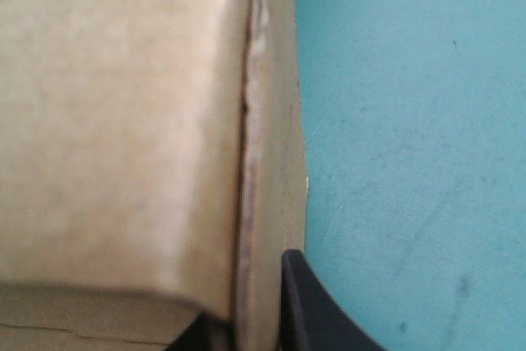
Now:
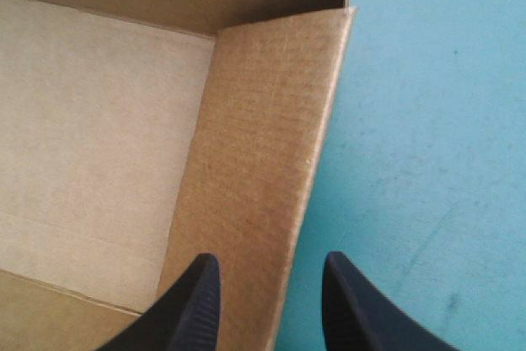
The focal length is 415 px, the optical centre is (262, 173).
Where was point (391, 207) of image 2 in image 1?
[393, 180]
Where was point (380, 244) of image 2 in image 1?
[381, 217]
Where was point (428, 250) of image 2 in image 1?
[434, 225]
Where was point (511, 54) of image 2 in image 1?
[507, 44]
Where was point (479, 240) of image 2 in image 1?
[489, 216]
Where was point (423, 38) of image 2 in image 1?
[422, 30]
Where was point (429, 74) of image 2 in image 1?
[429, 60]
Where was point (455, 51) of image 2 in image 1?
[453, 41]
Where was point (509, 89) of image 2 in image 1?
[508, 73]
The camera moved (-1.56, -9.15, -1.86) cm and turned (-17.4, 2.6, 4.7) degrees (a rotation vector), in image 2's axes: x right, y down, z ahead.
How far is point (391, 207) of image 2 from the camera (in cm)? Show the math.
In image 1: (393, 180)
Lens distortion: small
Corrected for the turn = (393, 180) rotated by (17.4, -2.6, -4.7) degrees = (373, 41)
Parallax in y = 41 − 207 = -166 px
Pixels from centre = 41 − 173 = -132 px
Depth = (focal length × move down − pixels from centre × move ahead) ÷ parallax = (415 × (-9.15) − (-132) × (-1.86)) ÷ (-166) = (-3797.25 − 245.52) ÷ (-166) = -4042.77 ÷ (-166) = 24.4 cm
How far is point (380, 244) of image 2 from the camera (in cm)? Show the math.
In image 1: (381, 217)
Lens distortion: small
Corrected for the turn = (381, 217) rotated by (17.4, -2.6, -4.7) degrees = (361, 81)
Parallax in y = 81 − 244 = -163 px
Pixels from centre = 81 − 173 = -92 px
Depth = (focal length × move down − pixels from centre × move ahead) ÷ parallax = (415 × (-9.15) − (-92) × (-1.86)) ÷ (-163) = (-3797.25 − 171.12) ÷ (-163) = -3968.37 ÷ (-163) = 24.3 cm
